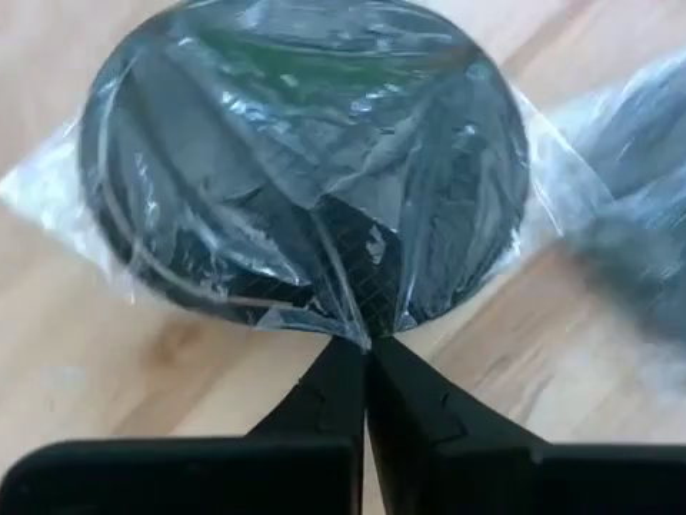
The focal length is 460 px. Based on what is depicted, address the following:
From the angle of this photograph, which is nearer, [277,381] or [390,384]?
[390,384]

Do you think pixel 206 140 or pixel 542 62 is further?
pixel 542 62

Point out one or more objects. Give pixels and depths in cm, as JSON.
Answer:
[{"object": "dark grey disc", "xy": [307, 163], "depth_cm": 11.0}]

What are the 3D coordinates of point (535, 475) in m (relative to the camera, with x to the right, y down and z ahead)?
(0.015, 0.017, 0.037)

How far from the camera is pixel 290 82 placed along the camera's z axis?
4.45 inches

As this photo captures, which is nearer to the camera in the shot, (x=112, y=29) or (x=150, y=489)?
(x=150, y=489)

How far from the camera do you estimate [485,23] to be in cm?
14.2

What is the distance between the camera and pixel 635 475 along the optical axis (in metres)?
0.037

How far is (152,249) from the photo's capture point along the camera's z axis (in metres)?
0.106

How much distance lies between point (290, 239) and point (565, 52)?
0.105 m

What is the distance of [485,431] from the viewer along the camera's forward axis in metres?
0.062

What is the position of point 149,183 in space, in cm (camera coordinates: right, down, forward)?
(-4.6, -1.8, 10.8)

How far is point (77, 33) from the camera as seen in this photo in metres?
0.131

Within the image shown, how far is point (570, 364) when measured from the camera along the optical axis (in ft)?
0.469

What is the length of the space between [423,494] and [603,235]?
0.113 m

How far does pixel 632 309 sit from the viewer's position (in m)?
0.145

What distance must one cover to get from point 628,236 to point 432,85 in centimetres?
7.9

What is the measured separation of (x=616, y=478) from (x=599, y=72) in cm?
14.3
